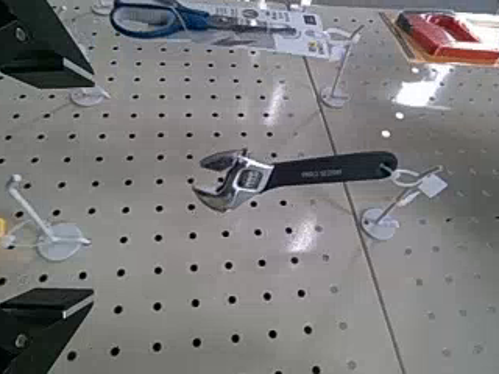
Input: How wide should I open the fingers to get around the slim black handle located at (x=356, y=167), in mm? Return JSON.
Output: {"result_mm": 17}
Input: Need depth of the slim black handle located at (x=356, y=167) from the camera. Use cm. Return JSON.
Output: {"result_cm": 23.3}
